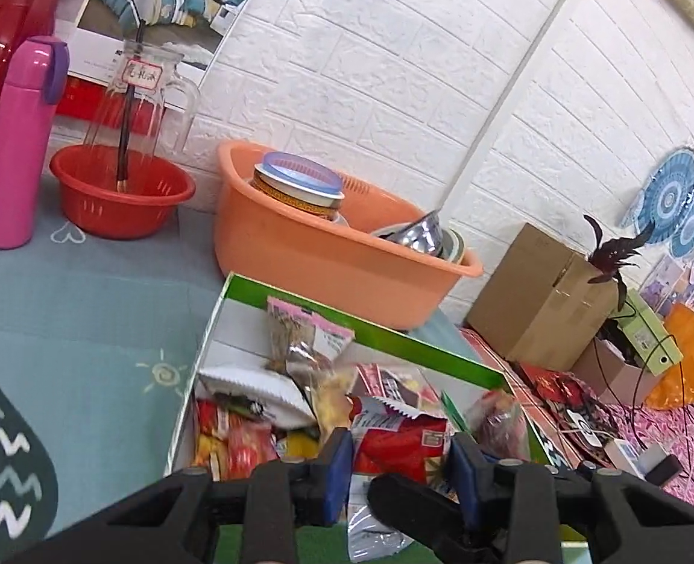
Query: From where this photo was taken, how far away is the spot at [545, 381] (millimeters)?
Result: Roughly 810 millimeters.
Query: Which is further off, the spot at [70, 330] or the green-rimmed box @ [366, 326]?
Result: The green-rimmed box @ [366, 326].
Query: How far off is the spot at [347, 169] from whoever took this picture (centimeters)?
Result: Roughly 67.3 centimeters.
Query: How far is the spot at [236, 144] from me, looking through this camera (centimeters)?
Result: Roughly 53.6 centimeters.
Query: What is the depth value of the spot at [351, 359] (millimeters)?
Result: Roughly 383 millimeters.
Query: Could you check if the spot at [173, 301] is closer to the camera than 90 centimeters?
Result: Yep.
